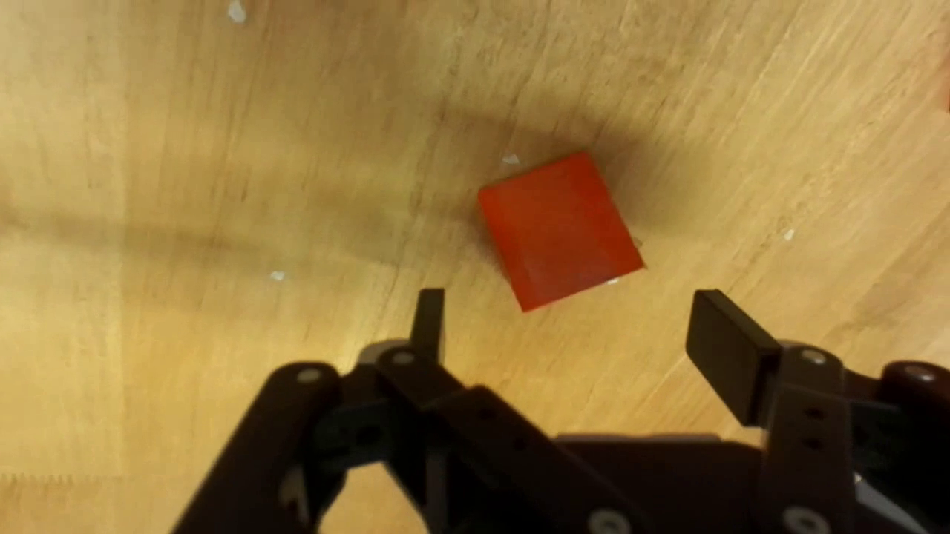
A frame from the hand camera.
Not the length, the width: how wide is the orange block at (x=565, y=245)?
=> 0.040 m.
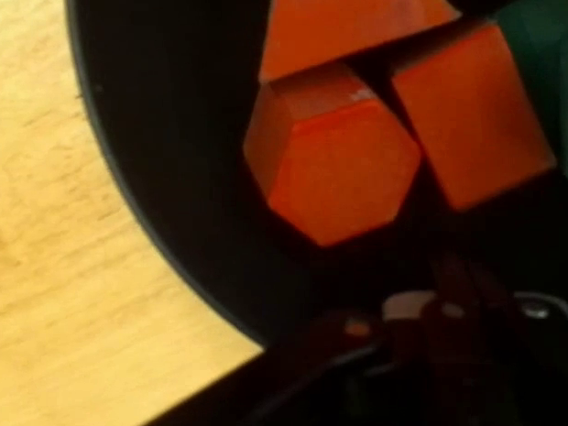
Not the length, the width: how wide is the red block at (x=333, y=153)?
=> 0.034 m.
